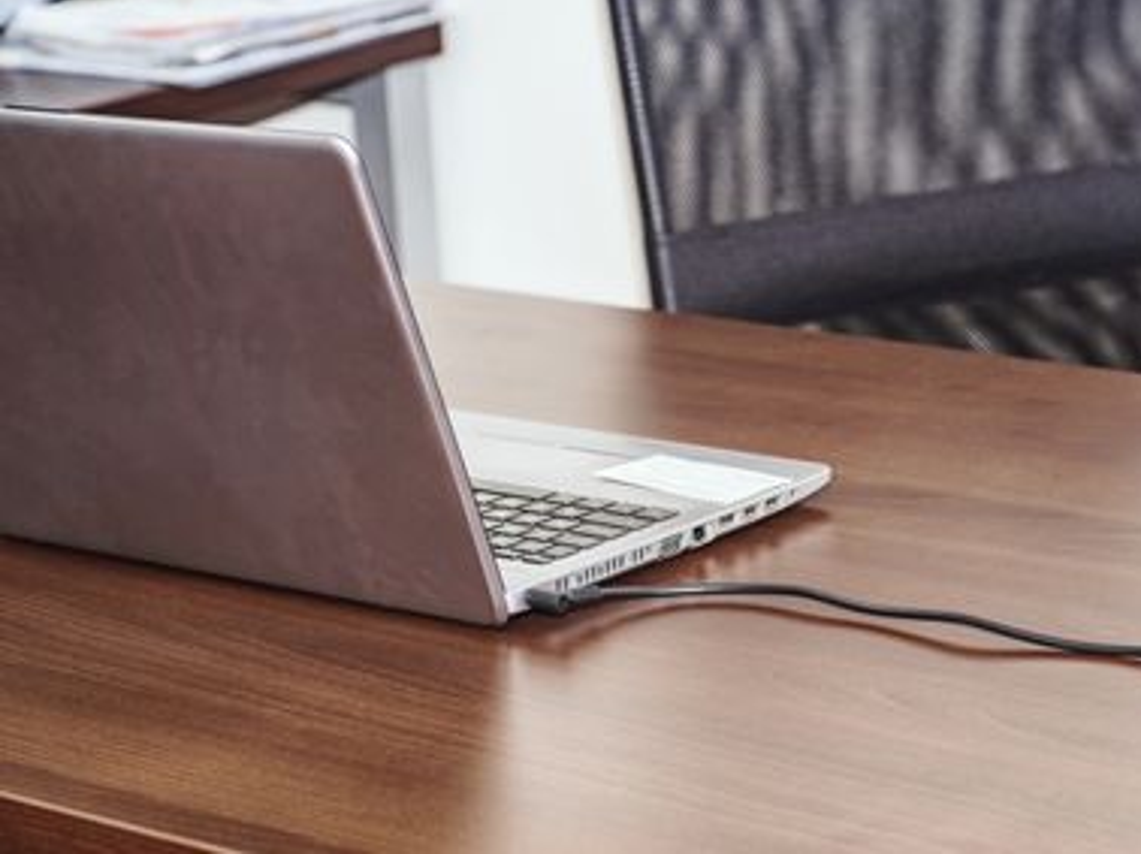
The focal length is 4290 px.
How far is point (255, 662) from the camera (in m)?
2.080
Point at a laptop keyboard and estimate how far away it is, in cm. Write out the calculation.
Position in the image: (556, 523)
Opposite edges: (484, 526), (674, 514)
Size in pixels = √((674 - 484)² + (526 - 514)²) = 190 px
Physical size ≈ 9.8 cm
Depth = focal length · physical size / size in pixels = 4290 · 9.8 / 190 = 221.3 cm
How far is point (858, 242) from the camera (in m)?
2.892
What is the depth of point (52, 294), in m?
2.149
